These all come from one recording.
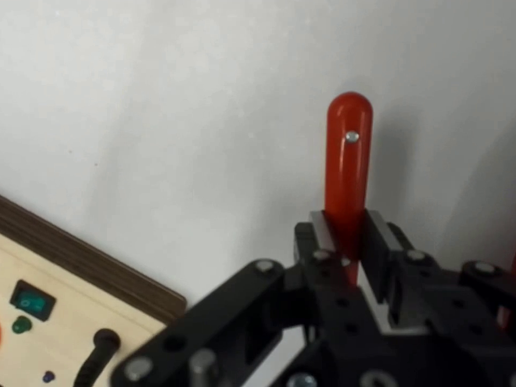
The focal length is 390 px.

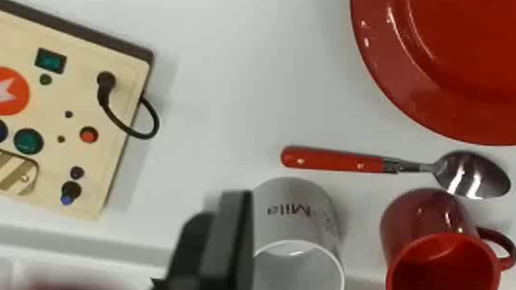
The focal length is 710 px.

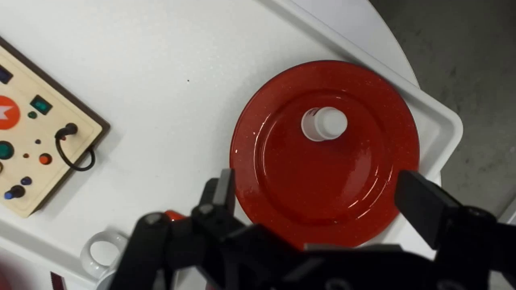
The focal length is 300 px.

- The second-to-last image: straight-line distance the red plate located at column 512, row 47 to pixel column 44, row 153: 0.382 m.
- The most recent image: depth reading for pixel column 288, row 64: 0.392 m.
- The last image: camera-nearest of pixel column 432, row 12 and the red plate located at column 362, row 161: The red plate located at column 362, row 161.
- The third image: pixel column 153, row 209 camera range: 0.403 m.
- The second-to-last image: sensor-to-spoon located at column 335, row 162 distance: 0.596 m.
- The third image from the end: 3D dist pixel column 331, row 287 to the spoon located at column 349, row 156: 0.060 m.
